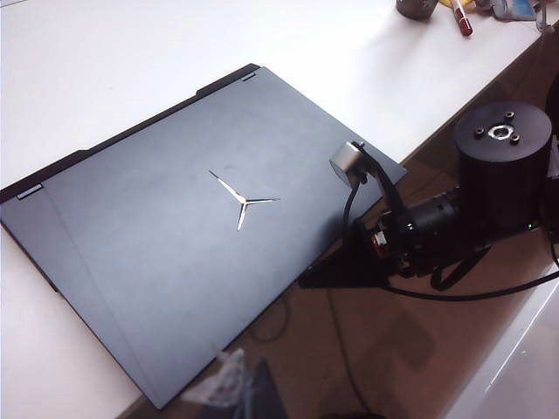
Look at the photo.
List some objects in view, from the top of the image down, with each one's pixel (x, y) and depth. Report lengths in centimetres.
- red pen: [465, 28], 72.6 cm
- dark gray laptop: [168, 236], 38.9 cm

